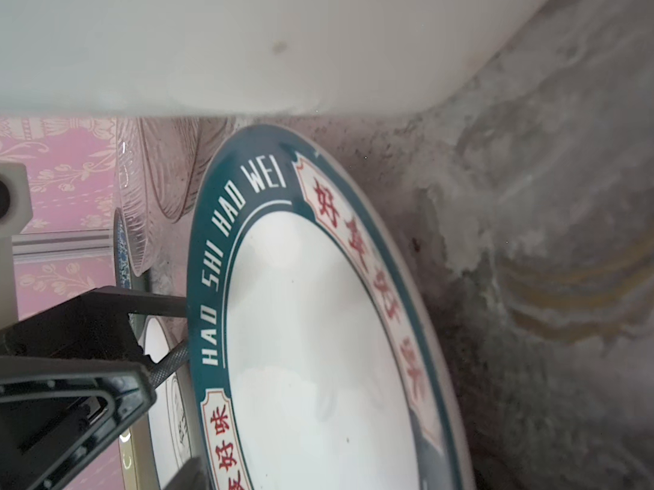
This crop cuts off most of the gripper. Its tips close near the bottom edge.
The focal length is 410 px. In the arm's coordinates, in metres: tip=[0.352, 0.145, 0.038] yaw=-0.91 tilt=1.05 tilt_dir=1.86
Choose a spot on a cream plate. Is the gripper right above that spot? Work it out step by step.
Cream plate: at (333, 433)
Spot straight below the gripper: (391, 452)
Gap right in the image ≈ -0.026 m
Gap up in the image ≈ -0.008 m (as if seen from straight overhead; perspective puts the point's pixel above the landing spot)
Image right, in the arm's axes = (cos(yaw), sin(yaw)) = (cos(-0.91), sin(-0.91)) = (0.614, -0.790)
Image up, in the arm's axes = (-sin(yaw), cos(yaw)) = (0.790, 0.614)
Move = gap right · image right + gap up · image up = -0.026 · (0.614, -0.790) + (-0.008) · (0.790, 0.614) = (-0.022, 0.016) m
Goal = tip + move = (0.352, 0.145) + (-0.022, 0.016) = (0.330, 0.161) m
Distance to move = √((-0.022)² + 0.016²) = 0.027 m
Lined up (within 0.02 m)? 0.027 ≥ 0.02, so no
